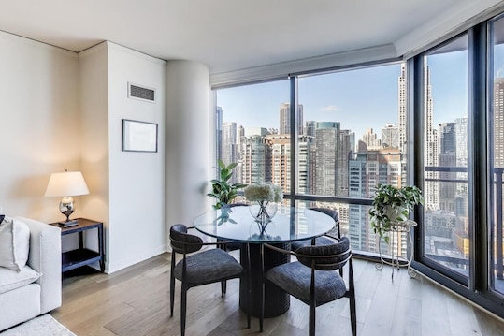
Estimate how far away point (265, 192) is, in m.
2.344
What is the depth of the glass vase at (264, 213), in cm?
251.6
